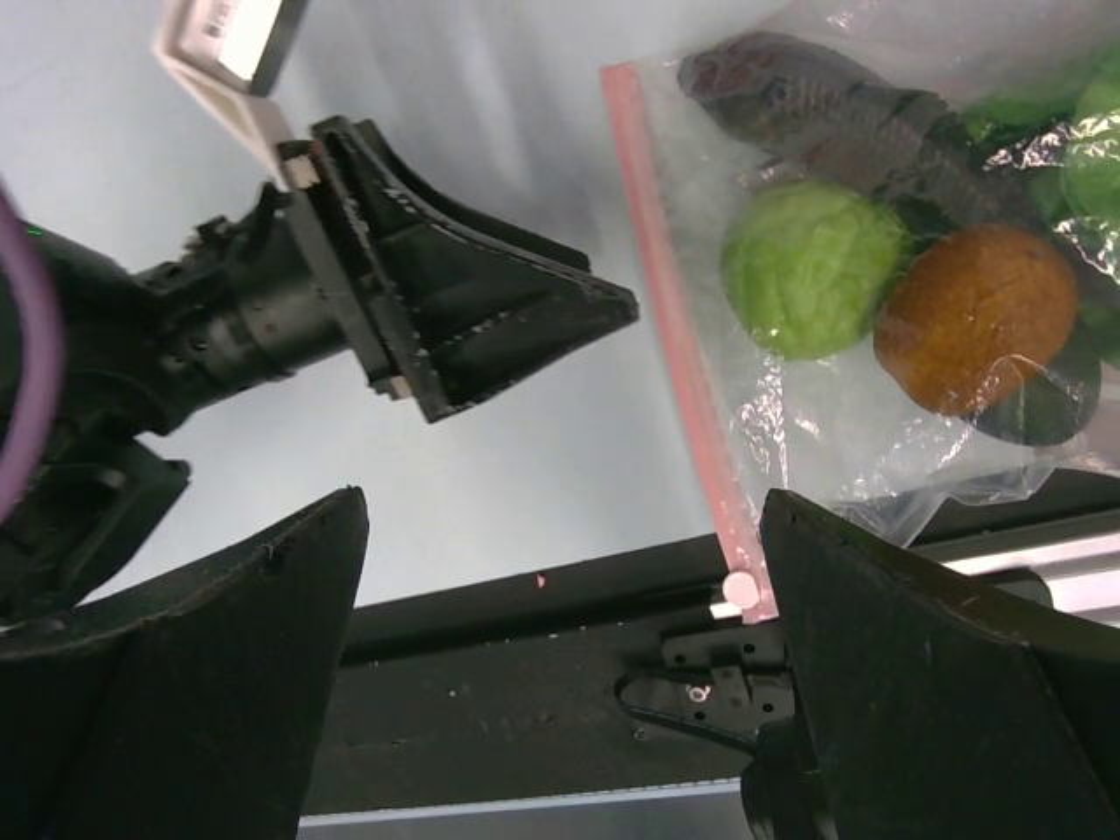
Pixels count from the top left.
Q: distance from camera to the orange-brown fruit seen at [973, 315], in cm? Roughly is fine. Spell it out.
A: Twenty-three centimetres.
Q: If I'm looking through this camera, how far away is the black strip seen at [525, 615], in cm? Roughly is fine. Spell it out.
A: Forty-three centimetres.
